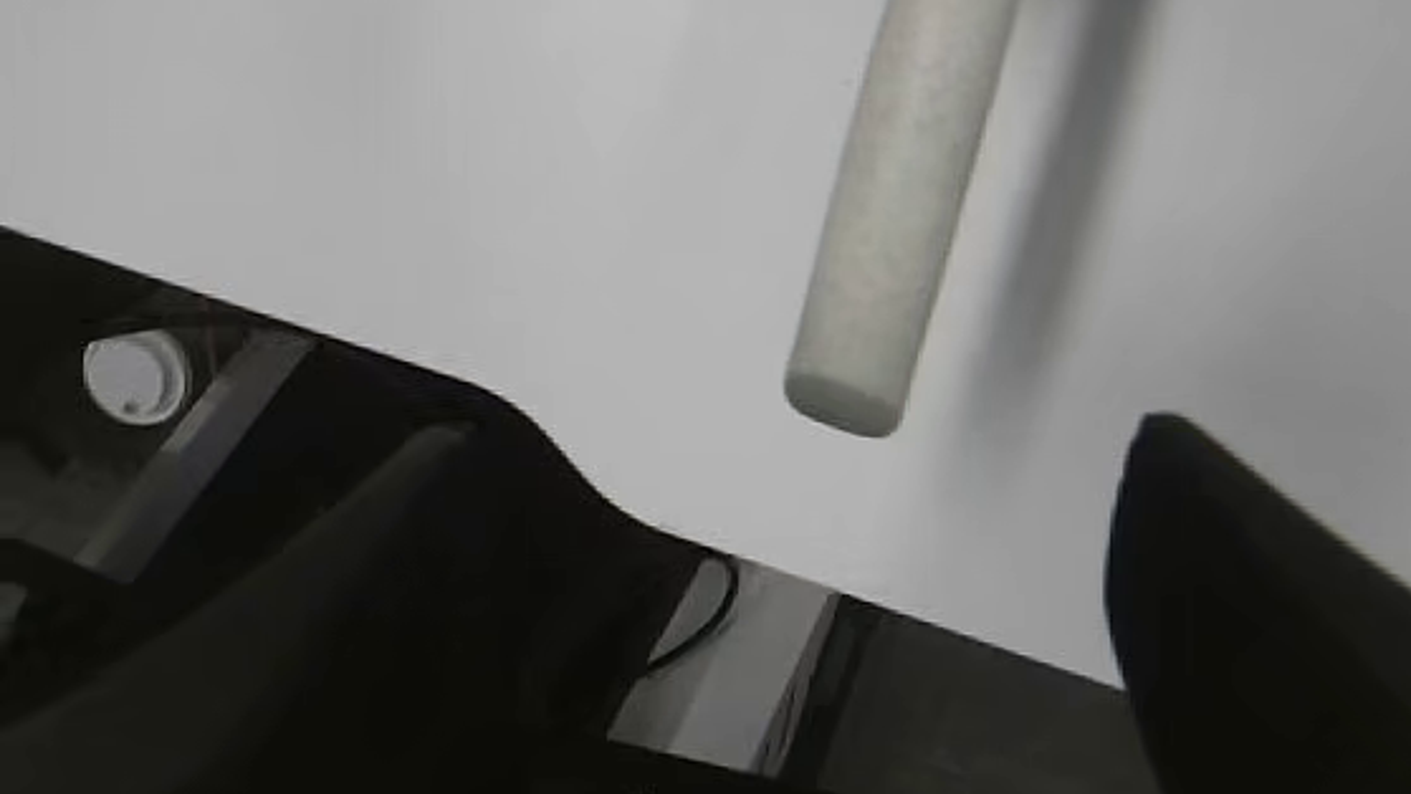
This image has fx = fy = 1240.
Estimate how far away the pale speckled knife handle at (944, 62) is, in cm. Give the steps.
True size ≈ 1.9 cm
Edges: (876, 43), (998, 77)
Size in pixels = sqrt((998 - 876)^2 + (77 - 43)^2) = 127 px
Depth = focal length * true size / size in pixels = 1240 * 1.9 / 127 = 18.6 cm
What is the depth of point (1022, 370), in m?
0.334
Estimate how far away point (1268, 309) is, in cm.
32.2
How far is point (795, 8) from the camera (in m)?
0.321
